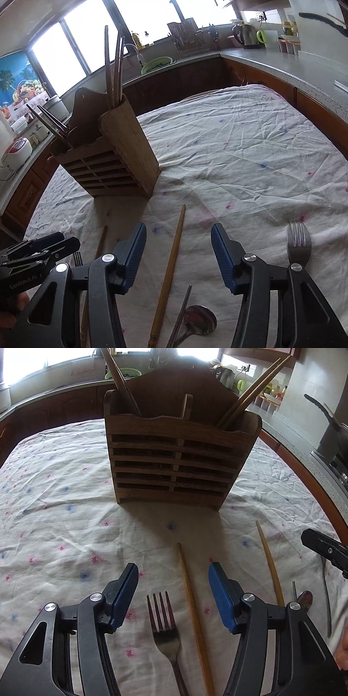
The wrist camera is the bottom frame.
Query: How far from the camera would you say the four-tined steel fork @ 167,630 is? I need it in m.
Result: Approximately 0.127 m
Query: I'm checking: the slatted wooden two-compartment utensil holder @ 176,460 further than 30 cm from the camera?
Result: No
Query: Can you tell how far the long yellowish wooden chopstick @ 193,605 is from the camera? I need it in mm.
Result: Approximately 144 mm
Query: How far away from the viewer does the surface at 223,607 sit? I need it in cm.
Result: Approximately 7.9 cm
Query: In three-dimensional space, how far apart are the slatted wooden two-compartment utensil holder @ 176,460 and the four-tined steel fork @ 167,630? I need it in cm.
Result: Approximately 16.4 cm
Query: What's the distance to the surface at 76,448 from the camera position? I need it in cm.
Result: Approximately 26.6 cm
